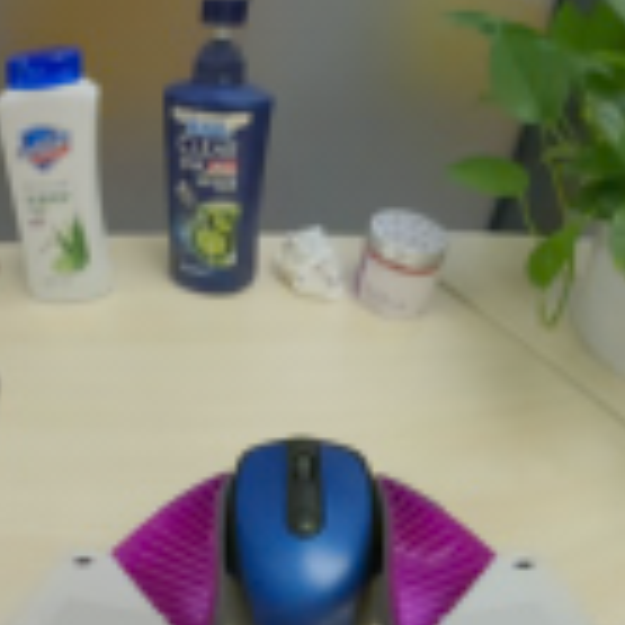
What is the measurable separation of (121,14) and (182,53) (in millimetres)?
80

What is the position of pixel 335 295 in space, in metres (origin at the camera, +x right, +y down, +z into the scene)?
(0.020, -0.015, 0.430)

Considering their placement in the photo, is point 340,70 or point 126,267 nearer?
point 126,267

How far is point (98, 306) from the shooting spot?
1.251 feet

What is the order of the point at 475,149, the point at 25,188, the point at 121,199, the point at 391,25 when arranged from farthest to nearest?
1. the point at 475,149
2. the point at 121,199
3. the point at 391,25
4. the point at 25,188

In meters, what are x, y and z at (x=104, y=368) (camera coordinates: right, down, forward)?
(-0.151, 0.042, 0.335)

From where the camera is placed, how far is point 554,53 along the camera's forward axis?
310 millimetres

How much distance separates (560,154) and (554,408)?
231 mm

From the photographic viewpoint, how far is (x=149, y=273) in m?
0.42

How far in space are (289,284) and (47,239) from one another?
209mm

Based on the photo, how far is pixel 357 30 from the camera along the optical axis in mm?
462

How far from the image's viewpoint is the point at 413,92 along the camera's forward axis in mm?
519

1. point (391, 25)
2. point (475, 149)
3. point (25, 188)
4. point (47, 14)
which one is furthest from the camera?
point (475, 149)

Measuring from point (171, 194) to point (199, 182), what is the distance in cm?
3.1

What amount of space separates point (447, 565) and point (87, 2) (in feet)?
1.74

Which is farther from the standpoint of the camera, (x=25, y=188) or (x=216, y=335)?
(x=216, y=335)

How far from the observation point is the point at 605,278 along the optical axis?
0.39 metres

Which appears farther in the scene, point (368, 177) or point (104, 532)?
point (368, 177)

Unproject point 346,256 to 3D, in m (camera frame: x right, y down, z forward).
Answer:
(0.034, -0.056, 0.485)

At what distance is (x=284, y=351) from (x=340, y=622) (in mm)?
276

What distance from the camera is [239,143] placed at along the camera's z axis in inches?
12.85

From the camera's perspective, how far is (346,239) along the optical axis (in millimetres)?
510

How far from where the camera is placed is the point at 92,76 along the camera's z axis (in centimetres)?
43.6
